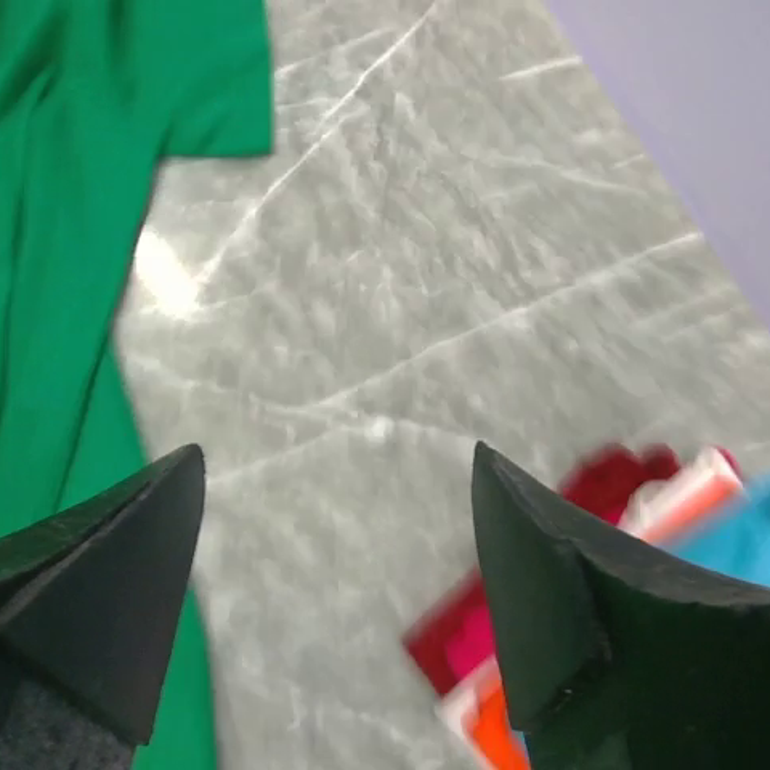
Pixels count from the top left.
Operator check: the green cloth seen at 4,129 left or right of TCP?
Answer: left
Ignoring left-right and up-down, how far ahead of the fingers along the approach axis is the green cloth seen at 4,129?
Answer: 24.2cm along the approach axis.
